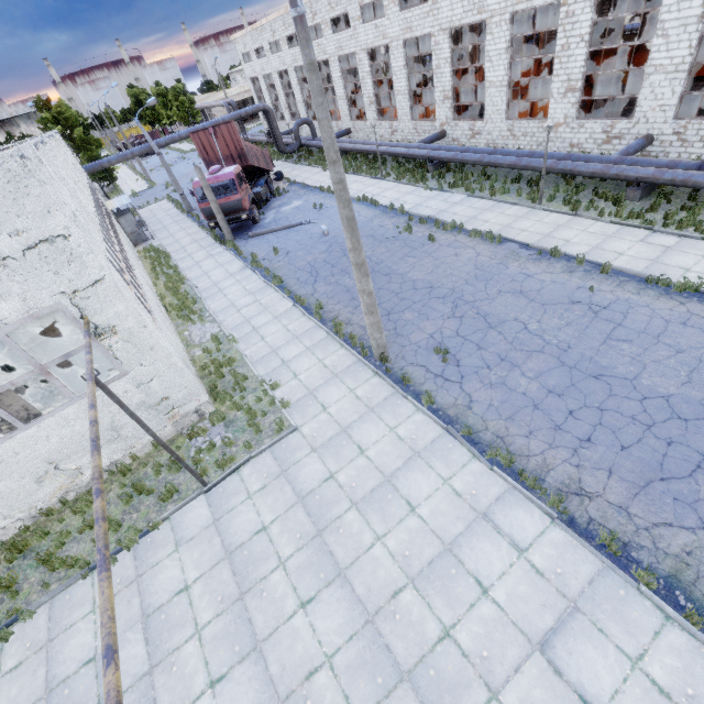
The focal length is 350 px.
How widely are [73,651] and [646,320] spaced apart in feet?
54.5

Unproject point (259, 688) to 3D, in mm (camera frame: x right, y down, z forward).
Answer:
(-1674, 6053, 6340)

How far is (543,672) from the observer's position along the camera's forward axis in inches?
221

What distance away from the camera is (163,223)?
30250mm

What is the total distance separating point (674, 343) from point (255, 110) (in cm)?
3569

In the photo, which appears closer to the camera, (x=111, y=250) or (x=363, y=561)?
(x=363, y=561)

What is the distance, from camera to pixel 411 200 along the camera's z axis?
21.2m

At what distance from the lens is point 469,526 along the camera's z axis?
748 centimetres

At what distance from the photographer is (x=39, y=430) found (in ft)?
30.1

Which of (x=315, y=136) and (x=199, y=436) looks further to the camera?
(x=315, y=136)

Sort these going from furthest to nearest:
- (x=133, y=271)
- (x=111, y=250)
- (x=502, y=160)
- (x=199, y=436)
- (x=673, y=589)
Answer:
(x=502, y=160), (x=133, y=271), (x=111, y=250), (x=199, y=436), (x=673, y=589)

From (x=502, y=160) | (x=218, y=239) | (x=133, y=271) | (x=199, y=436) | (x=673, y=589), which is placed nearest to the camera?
(x=673, y=589)

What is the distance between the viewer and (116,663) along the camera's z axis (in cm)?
316

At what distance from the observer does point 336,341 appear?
42.9 feet

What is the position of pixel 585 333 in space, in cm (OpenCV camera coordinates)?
(702, -55, 1057)

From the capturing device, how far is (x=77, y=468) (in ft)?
33.4

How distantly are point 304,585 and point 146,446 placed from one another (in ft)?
22.6

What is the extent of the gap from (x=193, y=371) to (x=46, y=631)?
733 centimetres

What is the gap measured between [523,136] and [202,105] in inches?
2125

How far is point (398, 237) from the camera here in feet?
59.4

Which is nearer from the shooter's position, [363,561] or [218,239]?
[363,561]

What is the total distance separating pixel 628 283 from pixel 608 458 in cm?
702

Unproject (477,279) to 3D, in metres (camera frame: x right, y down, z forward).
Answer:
(4.94, -2.83, 13.81)
